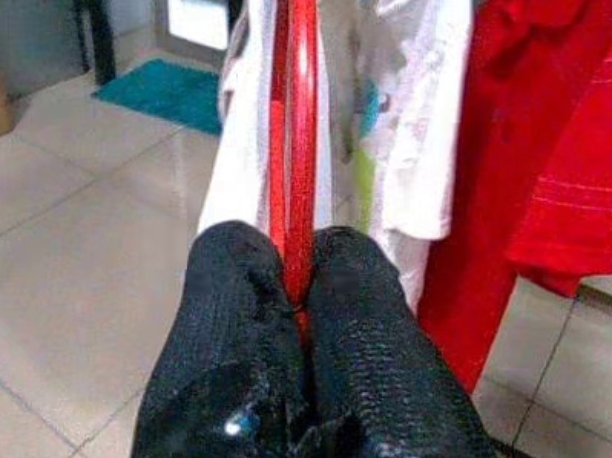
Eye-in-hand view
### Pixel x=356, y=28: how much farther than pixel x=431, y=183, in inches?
5.9

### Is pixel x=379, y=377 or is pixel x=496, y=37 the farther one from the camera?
pixel x=496, y=37

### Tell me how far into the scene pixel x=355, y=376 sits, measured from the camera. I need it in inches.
2.6

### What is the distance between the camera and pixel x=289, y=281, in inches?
3.3

